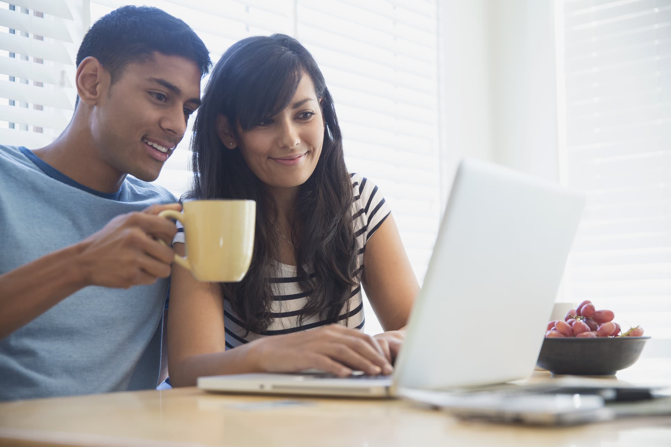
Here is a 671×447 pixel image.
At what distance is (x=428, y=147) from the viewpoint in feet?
9.65

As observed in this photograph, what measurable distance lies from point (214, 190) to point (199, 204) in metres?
0.78

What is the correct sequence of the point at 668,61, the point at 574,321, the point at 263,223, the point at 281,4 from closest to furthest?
the point at 574,321 < the point at 263,223 < the point at 281,4 < the point at 668,61

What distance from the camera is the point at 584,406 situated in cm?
53

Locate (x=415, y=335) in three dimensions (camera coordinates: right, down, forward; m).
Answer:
(0.08, 0.12, 0.65)

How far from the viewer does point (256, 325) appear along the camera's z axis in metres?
1.44

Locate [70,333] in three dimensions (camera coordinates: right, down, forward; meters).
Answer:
(-0.52, 0.21, 1.22)

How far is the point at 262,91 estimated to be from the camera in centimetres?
145

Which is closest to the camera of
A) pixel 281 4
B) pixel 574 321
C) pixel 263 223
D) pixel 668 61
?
pixel 574 321

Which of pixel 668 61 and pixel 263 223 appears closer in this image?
pixel 263 223

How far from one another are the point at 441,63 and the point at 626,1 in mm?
868

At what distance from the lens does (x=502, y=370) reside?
0.83 metres

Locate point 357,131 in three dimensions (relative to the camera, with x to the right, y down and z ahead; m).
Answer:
(0.09, -0.38, 2.55)

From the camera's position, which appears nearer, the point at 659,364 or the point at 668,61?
the point at 659,364

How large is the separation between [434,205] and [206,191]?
1603mm

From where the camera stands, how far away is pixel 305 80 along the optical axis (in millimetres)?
1527

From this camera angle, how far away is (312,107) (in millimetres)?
1524

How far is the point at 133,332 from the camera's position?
4.29 feet

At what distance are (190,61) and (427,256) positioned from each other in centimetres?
168

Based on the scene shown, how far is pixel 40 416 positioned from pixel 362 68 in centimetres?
217

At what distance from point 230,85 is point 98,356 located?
0.69m

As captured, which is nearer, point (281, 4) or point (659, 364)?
point (659, 364)

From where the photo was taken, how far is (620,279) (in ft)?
9.16
